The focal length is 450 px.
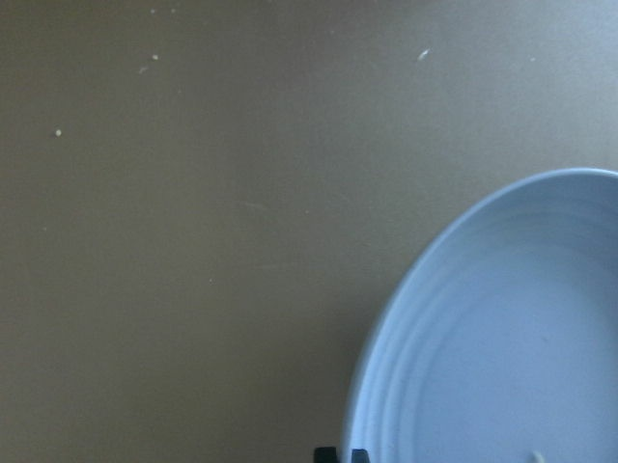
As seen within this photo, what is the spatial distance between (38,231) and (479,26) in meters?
0.240

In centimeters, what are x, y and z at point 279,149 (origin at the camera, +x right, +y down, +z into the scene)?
(-1.4, -3.9, 20.6)

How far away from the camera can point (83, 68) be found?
17.9 cm

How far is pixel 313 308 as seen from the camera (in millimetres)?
208

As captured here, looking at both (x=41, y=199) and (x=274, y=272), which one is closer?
(x=41, y=199)

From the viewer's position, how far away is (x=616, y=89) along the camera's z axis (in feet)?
0.929

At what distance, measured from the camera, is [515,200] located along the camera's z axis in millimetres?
200

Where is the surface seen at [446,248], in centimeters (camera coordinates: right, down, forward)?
(5.8, 0.6, 19.0)

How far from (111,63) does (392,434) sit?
0.624 ft

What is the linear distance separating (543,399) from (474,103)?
0.155m

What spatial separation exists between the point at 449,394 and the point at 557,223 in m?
0.093

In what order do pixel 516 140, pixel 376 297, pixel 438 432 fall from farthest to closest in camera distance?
pixel 516 140, pixel 376 297, pixel 438 432

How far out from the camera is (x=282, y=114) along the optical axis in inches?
8.14

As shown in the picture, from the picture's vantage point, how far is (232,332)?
19.5cm

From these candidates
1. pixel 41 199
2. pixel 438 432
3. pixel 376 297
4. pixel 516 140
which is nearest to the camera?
pixel 41 199

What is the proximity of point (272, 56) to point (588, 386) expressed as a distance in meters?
0.219

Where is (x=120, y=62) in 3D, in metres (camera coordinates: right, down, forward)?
(-0.077, -0.070, 0.184)

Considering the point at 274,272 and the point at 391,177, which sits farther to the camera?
the point at 391,177

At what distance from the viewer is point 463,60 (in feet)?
0.796

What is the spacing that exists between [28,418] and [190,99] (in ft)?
0.464

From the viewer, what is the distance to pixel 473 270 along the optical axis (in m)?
0.199

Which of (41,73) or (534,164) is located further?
(534,164)

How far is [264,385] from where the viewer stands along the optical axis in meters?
0.200
